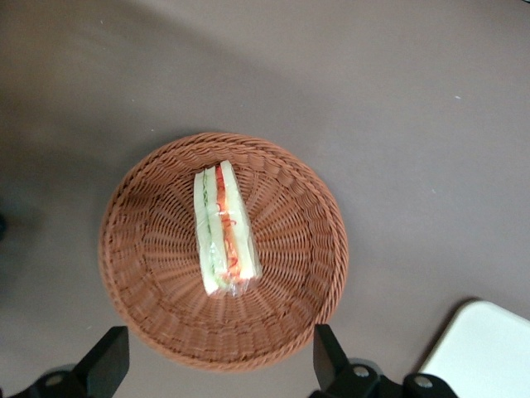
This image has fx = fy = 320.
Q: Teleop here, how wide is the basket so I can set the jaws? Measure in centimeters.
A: Looks like 29.1 cm.
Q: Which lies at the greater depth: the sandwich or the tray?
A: I think the tray.
